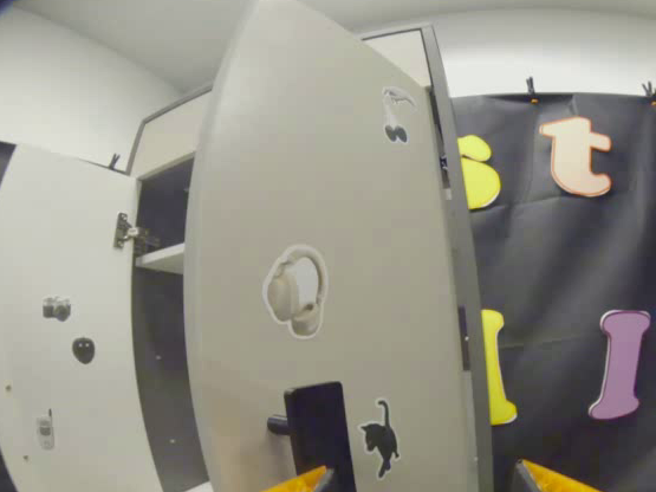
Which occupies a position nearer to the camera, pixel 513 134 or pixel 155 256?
pixel 155 256

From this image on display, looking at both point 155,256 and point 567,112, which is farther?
point 567,112

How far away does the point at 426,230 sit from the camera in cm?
34.1

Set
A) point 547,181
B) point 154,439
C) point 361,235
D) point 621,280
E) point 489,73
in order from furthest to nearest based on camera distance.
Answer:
point 489,73
point 547,181
point 621,280
point 154,439
point 361,235

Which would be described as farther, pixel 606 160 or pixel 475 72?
pixel 475 72

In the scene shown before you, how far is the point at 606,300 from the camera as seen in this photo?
0.692 metres

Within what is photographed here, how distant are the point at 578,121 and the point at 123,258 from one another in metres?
1.122

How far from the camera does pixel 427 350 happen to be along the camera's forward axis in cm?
29.6

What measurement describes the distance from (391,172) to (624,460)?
3.102 ft

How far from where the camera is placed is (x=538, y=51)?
1103 mm

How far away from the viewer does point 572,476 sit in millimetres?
616

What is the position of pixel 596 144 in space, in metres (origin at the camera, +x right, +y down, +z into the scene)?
(0.682, -0.355, 0.801)

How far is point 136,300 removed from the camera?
539 millimetres

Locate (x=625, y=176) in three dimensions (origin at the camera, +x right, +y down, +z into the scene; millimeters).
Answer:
(739, -254, 746)

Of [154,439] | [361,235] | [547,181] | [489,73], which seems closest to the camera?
[361,235]

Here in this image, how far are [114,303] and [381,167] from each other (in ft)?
1.448

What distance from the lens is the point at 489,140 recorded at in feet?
3.065

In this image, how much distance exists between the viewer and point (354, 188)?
0.274m

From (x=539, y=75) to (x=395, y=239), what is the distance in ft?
3.716

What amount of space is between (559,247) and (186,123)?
84.2 centimetres

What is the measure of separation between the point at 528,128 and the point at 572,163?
0.571 ft

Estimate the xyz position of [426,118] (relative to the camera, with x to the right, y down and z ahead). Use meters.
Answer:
(0.103, -0.170, 0.405)

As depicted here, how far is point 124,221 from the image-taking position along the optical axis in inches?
21.50
